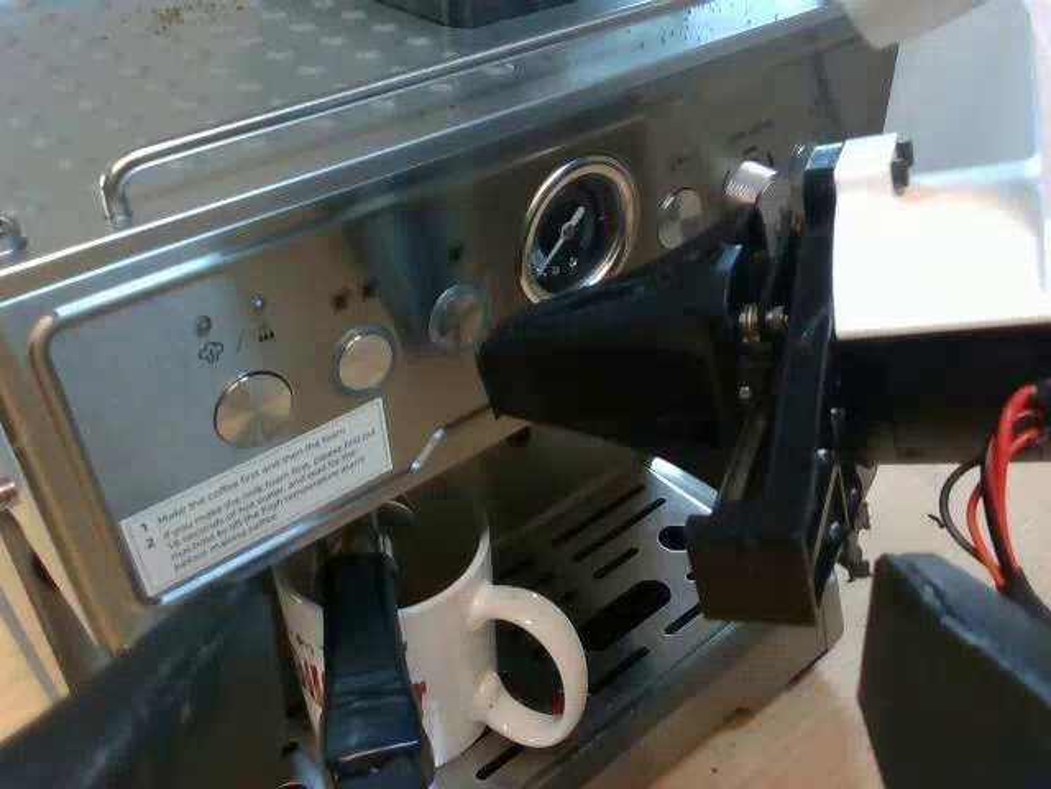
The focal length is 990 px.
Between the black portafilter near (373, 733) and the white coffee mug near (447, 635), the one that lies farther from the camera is the white coffee mug.
